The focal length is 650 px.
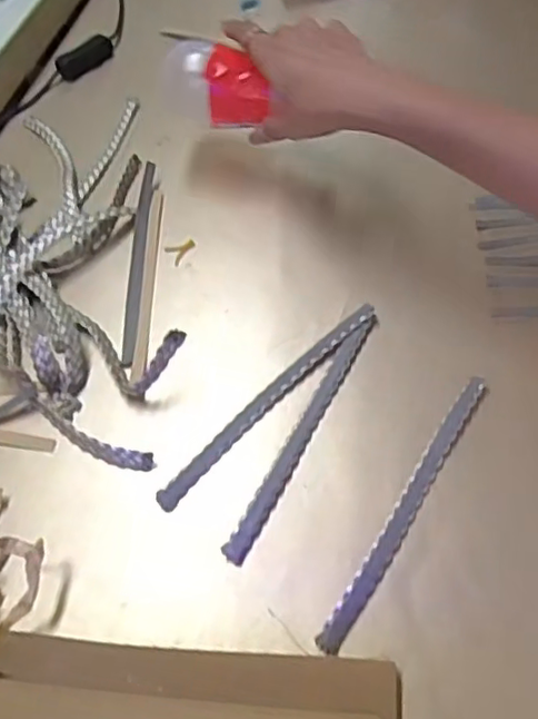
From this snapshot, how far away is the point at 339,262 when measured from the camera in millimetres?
496

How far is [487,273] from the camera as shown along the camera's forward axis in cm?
47.2

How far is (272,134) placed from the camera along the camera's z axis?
1.620 ft

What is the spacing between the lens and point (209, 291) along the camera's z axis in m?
0.491

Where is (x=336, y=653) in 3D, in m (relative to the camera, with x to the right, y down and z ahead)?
(0.036, 0.152, 0.344)

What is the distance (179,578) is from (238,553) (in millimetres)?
35

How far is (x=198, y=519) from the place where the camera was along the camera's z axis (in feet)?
1.299

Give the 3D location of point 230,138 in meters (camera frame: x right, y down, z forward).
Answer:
(-0.032, -0.189, 0.553)

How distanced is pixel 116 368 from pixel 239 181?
0.747 feet

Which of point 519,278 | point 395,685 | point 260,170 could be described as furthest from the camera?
point 260,170

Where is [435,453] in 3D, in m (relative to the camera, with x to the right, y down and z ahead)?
(0.104, 0.058, 0.399)

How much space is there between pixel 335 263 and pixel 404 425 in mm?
145

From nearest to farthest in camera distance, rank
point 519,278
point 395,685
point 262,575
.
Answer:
point 395,685, point 262,575, point 519,278

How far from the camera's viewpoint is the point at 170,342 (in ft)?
1.380

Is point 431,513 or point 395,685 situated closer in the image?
point 395,685

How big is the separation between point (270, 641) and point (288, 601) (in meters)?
0.022

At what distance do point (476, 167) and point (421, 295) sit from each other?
0.357 feet

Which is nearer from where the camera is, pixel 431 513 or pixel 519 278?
pixel 431 513

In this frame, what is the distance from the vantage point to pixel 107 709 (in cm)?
31.9

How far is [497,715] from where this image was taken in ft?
1.072

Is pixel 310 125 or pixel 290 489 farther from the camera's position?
pixel 310 125

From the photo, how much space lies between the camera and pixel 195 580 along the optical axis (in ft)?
1.235

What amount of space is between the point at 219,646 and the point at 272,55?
376 millimetres
